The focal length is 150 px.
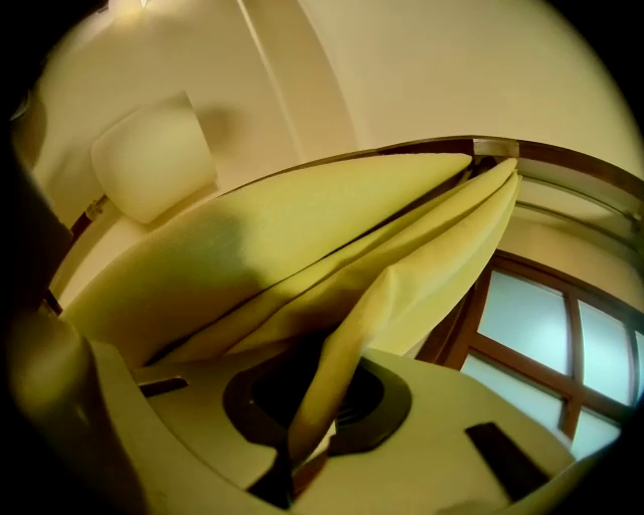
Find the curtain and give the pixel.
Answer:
[403, 263]

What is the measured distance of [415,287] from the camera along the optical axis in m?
0.10

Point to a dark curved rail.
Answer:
[450,144]

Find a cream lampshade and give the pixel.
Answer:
[152,161]
